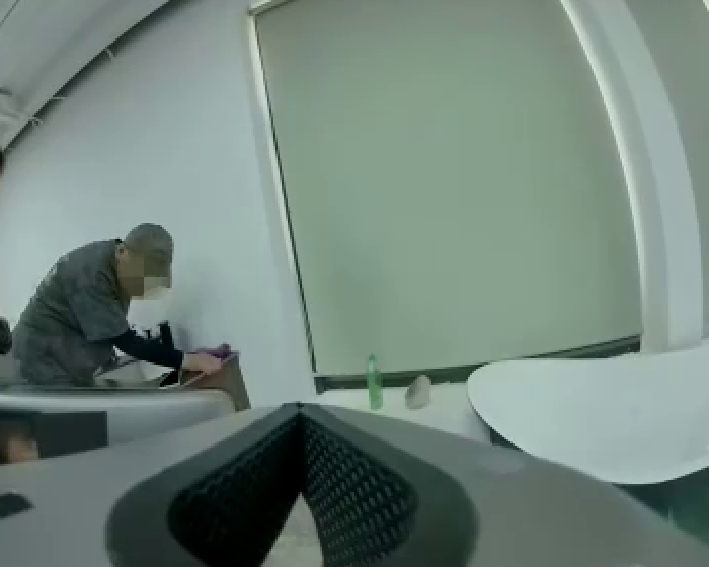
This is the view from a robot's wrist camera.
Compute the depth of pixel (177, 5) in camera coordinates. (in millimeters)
1200mm from the camera.
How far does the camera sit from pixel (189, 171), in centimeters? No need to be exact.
Pixel (189, 171) sits about 131cm away.
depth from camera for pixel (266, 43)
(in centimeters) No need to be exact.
It's roughly 131cm from the lens.
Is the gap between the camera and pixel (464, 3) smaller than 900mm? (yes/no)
no
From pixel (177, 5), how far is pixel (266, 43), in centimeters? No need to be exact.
Around 70cm, point to point.
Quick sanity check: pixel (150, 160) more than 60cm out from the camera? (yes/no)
yes
